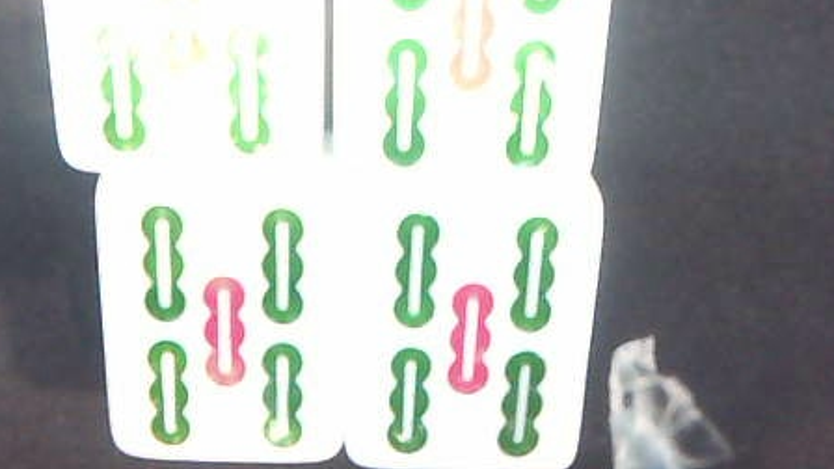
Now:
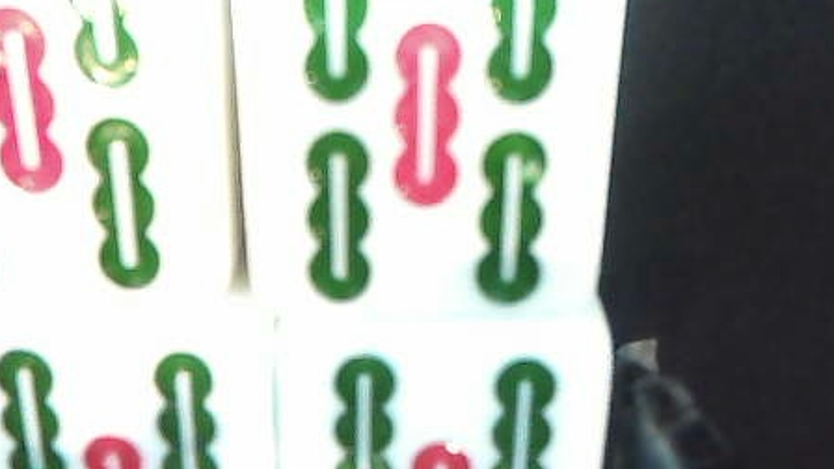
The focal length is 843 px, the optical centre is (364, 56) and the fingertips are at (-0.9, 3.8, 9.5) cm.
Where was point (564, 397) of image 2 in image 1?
[566, 243]
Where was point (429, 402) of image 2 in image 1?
[466, 249]
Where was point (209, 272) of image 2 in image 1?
[306, 143]
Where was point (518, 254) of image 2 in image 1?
[535, 131]
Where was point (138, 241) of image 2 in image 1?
[258, 118]
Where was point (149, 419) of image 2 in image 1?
[255, 262]
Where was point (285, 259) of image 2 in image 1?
[366, 133]
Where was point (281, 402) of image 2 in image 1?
[355, 247]
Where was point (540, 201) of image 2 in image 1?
[551, 92]
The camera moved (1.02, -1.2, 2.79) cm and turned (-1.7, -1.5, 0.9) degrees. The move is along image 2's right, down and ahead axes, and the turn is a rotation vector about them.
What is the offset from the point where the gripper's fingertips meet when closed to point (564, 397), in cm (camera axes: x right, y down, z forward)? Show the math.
Match in image 1: (566, 243)
Lens distortion: small
Corrected for the turn = (566, 243) rotated by (1.7, 1.5, -0.9) degrees = (591, 215)
Shift in y = 215 − 397 = -182 px
Pixels from centre = 215 − 56 = 159 px
Depth = (focal length × move down − pixels from centre × move ahead) / shift = (843 × (-1.2) − 159 × 2.79) / (-182) = (-1011.6 − 443.61) / (-182) = -1455.21 / (-182) = 8.0 cm
Right of the camera = (x − centre x) × depth / focal length = (564 − 364) × 8.0 / 843 = 1.9 cm
Down from the camera = (y − centre y) × depth / focal length = (397 − 56) × 8.0 / 843 = 3.2 cm
From the fingertips = (right, down, depth) − fingertips = (1.9, 3.2, 8.0) − (-0.9, 3.8, 9.5) = (2.8, -0.6, -1.5) cm
Between the fingers? maybe
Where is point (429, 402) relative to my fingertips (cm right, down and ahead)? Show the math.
Match in image 1: (466, 249)
Lens distortion: small
Corrected for the turn = (466, 249) rotated by (1.7, 1.5, -0.9) degrees = (491, 222)
Shift in y = 222 − 402 = -180 px
Pixels from centre = 222 − 56 = 166 px
Depth = (focal length × move down − pixels from centre × move ahead) / shift = (843 × (-1.2) − 166 × 2.79) / (-180) = (-1011.6 − 463.14) / (-180) = -1474.74 / (-180) = 8.2 cm
Right of the camera = (x − centre x) × depth / focal length = (429 − 364) × 8.2 / 843 = 0.6 cm
Down from the camera = (y − centre y) × depth / focal length = (402 − 56) × 8.2 / 843 = 3.4 cm
From the fingertips = (right, down, depth) − fingertips = (0.6, 3.4, 8.2) − (-0.9, 3.8, 9.5) = (1.5, -0.4, -1.3) cm
Between the fingers? maybe
